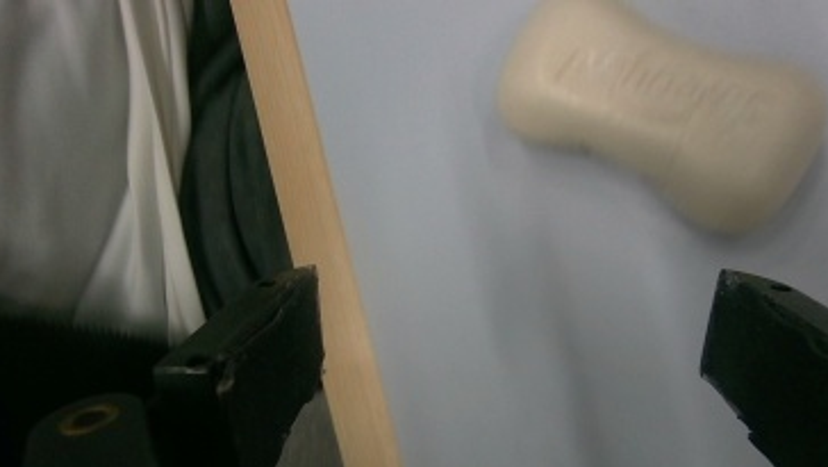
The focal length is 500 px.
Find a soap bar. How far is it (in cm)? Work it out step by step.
Location: (667, 103)
Opposite edges: (521, 34), (804, 174)
Apparent size = sqrt((804 - 521)**2 + (174 - 34)**2) = 316 px
True size ~ 9.3 cm
Depth = focal length * true size / apparent size = 500 * 9.3 / 316 = 14.7 cm
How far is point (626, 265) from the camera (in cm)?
16.7
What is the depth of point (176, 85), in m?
0.246
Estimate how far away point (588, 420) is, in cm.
17.0
